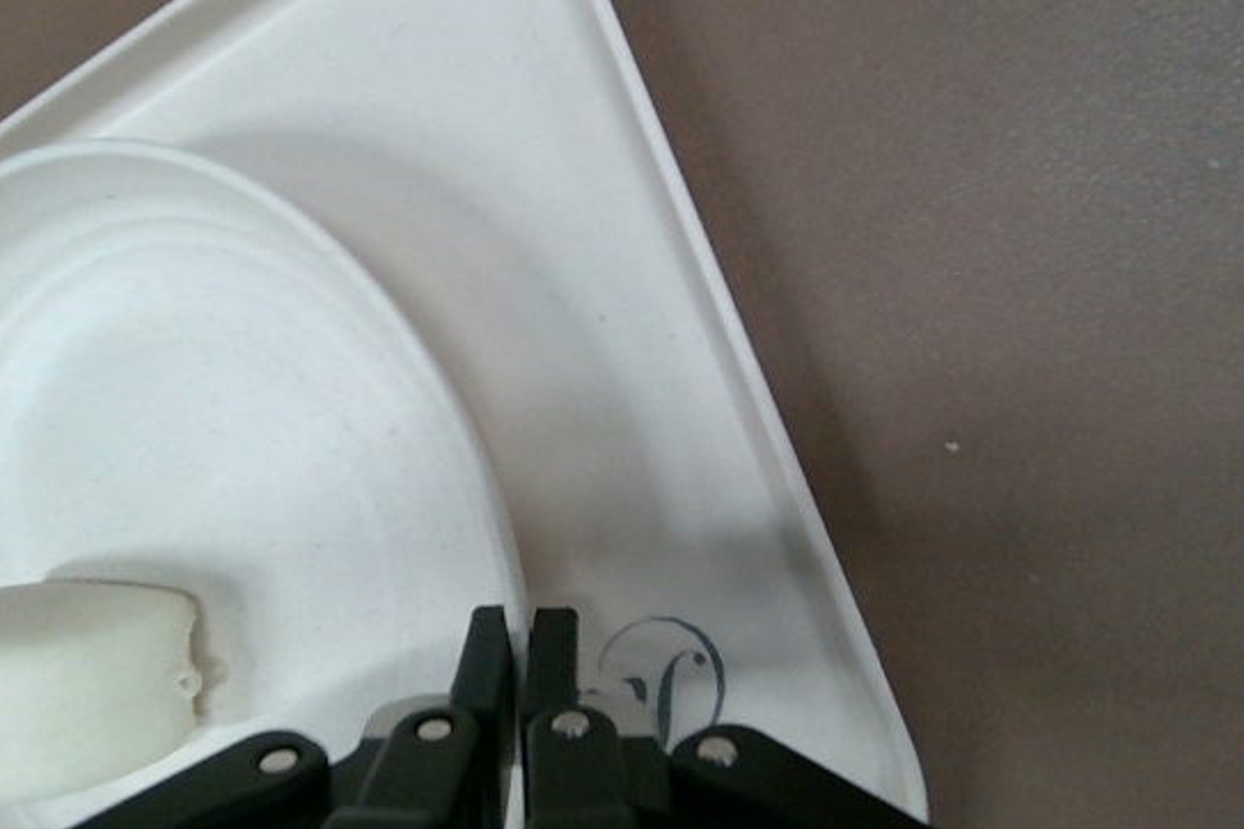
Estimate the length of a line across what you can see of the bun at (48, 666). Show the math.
Actual span ~ 4.7 cm
Edge pixels: (43, 583), (56, 797)
Span in the image = sqrt((56 - 43)**2 + (797 - 583)**2) = 214 px
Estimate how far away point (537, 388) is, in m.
0.173
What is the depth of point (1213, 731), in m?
0.137
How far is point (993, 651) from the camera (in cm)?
14.8
